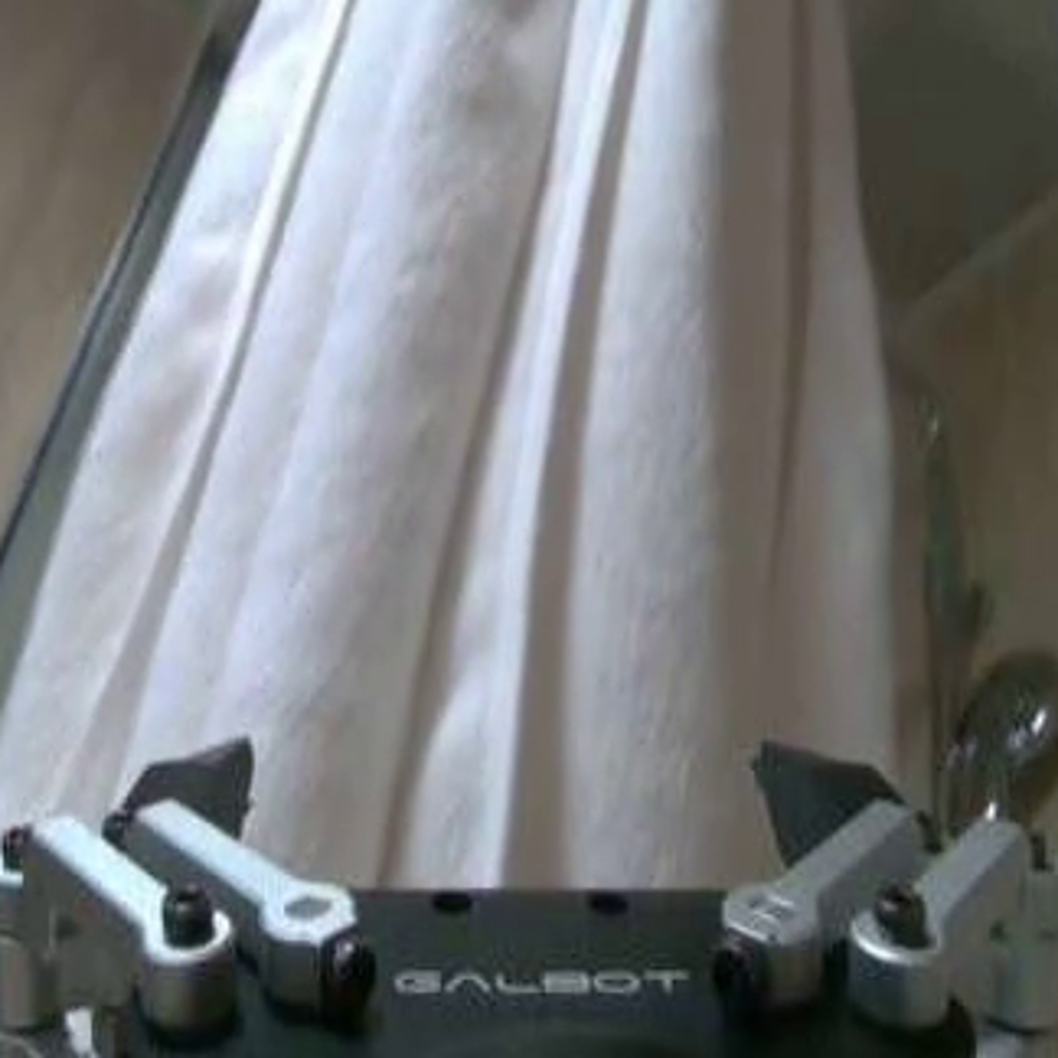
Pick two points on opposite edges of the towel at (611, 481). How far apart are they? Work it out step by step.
Actual span ≈ 29.3 cm
Edges: (128, 345), (885, 559)
Span in pixels = √((885 − 128)² + (559 − 345)²) = 787 px
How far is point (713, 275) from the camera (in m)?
0.340
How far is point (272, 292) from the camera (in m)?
0.397
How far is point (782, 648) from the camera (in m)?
0.339
